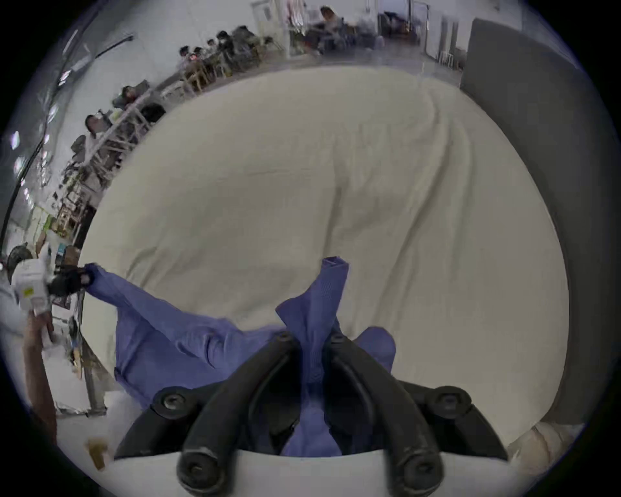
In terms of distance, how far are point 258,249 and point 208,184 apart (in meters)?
0.23

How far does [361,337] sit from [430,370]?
0.12 metres

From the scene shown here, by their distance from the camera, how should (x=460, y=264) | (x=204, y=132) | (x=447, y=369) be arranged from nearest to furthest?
(x=447, y=369), (x=460, y=264), (x=204, y=132)

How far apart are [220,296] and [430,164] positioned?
1.551 ft

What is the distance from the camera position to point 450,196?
0.901ft

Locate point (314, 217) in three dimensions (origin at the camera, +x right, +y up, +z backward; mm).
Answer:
(7, 50, -293)

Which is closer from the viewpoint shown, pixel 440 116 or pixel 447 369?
pixel 447 369

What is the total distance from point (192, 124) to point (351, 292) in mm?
871

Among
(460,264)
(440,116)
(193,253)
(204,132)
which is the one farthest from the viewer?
(204,132)

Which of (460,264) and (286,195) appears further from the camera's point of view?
(286,195)

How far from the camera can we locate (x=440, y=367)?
181mm

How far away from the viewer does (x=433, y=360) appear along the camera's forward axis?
0.614 ft

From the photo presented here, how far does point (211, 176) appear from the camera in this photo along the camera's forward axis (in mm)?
377

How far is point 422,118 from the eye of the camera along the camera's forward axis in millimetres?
376

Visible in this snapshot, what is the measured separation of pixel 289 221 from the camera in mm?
297

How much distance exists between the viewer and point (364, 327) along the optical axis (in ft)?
0.73

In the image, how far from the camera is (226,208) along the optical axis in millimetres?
328

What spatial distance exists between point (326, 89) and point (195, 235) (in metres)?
0.64

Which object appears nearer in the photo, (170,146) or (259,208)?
(259,208)

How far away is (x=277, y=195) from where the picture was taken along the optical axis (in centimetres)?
32.1

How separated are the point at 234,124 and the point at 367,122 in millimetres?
403

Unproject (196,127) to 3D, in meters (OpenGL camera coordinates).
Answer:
(-0.450, 0.481, -0.532)

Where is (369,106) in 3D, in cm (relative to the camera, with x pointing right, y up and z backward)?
(17.1, 41.2, -41.4)
